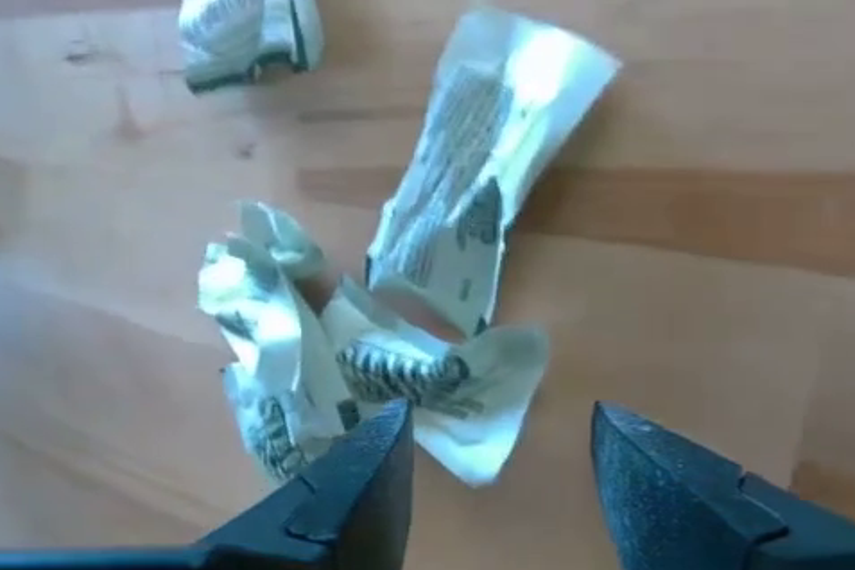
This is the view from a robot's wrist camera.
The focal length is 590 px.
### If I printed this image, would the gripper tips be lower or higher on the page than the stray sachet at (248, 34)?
lower

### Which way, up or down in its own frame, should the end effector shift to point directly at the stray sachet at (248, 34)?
up

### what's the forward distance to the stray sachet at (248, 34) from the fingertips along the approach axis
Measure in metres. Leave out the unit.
0.044

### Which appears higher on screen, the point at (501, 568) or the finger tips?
the finger tips

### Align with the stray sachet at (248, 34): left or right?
left

